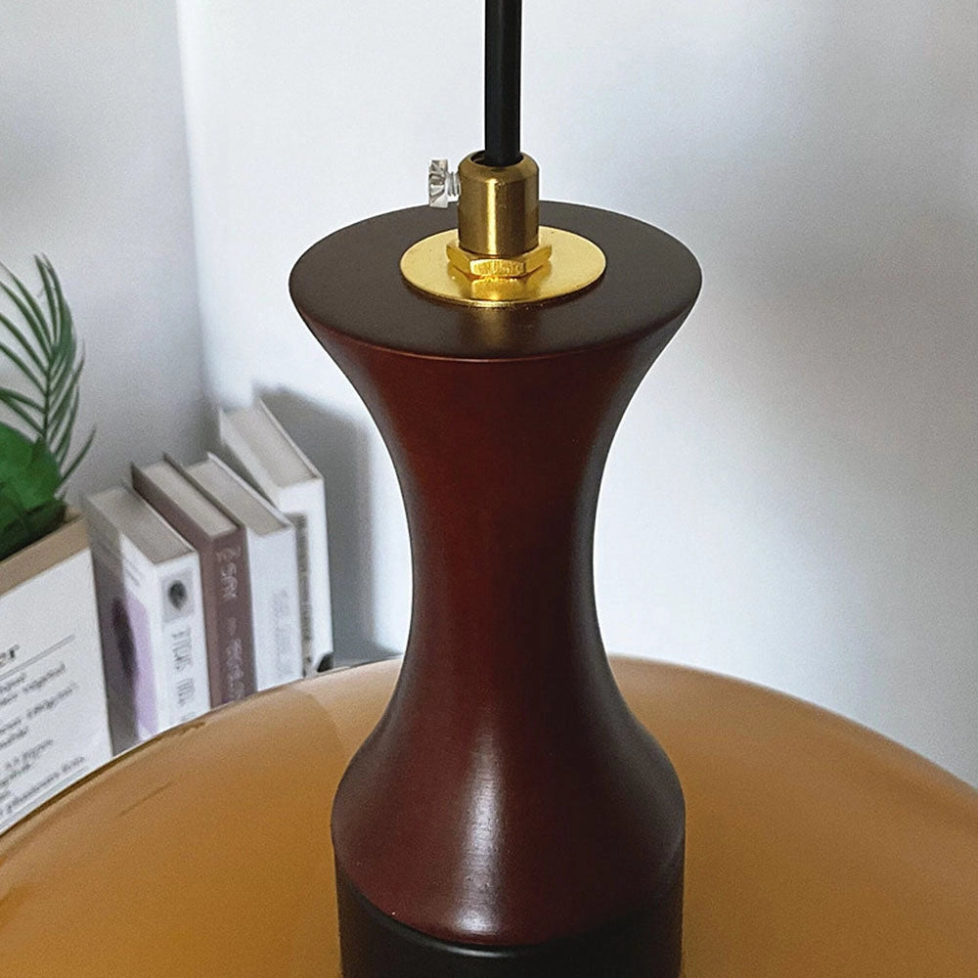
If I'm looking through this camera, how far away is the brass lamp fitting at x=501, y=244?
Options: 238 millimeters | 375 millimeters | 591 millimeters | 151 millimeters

375 millimeters

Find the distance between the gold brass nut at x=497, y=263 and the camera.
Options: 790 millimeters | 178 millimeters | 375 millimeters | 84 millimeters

375 millimeters

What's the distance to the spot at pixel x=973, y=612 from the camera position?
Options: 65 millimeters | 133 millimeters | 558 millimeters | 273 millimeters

558 millimeters

